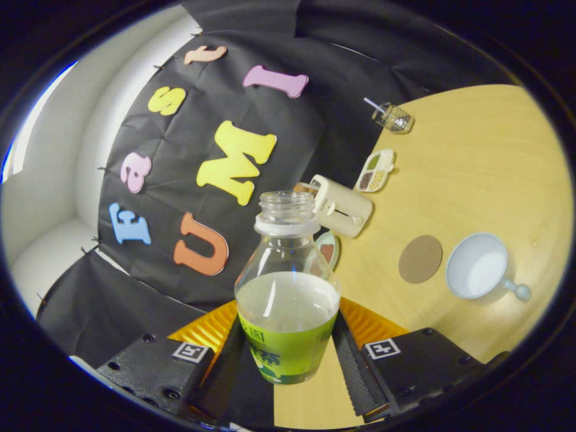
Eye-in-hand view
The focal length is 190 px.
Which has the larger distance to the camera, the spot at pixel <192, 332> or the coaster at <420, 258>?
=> coaster at <420, 258>
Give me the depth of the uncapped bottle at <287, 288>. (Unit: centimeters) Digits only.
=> 8.8
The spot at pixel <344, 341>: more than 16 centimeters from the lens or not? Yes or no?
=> no
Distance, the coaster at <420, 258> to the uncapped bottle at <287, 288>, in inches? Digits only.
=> 12.2
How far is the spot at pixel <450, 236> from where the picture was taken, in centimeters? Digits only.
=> 23.2
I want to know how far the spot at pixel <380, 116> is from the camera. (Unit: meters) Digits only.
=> 0.495
